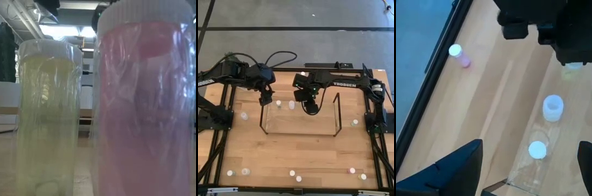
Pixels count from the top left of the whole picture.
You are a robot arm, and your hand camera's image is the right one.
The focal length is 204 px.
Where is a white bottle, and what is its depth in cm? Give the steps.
Location: (552, 107)
Endpoints: (542, 108), (563, 108)
Size in the image = 563 - 542 = 21 px
Physical size ≈ 3.2 cm
Depth = focal length * physical size / size in the image = 204 * 3.2 / 21 = 31.1 cm
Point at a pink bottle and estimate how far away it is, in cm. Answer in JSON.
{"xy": [459, 56], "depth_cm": 43.1}
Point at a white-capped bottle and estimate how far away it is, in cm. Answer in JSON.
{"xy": [537, 151], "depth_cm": 30.5}
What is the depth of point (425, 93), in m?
0.462
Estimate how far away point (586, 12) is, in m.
0.182
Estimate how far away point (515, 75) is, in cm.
45.4
